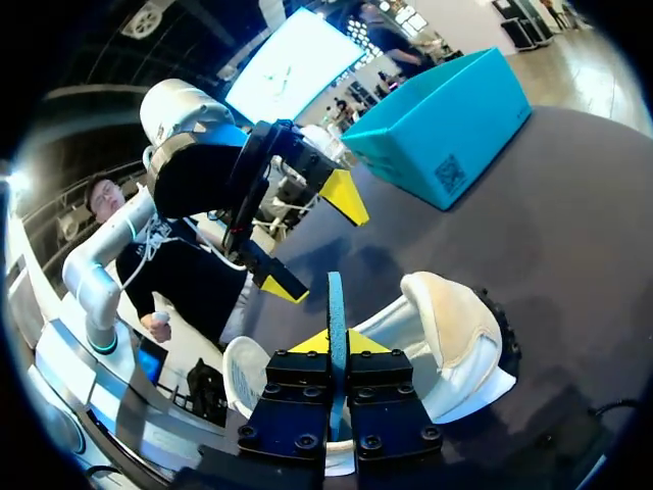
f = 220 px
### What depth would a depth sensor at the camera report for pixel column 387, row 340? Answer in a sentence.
The depth of pixel column 387, row 340 is 152 mm.

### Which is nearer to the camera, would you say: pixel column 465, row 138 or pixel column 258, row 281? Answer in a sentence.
Of pixel column 465, row 138 and pixel column 258, row 281, the shallower in depth is pixel column 258, row 281.

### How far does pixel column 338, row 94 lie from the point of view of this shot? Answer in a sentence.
Judging by eye, pixel column 338, row 94 is 4414 mm from the camera.

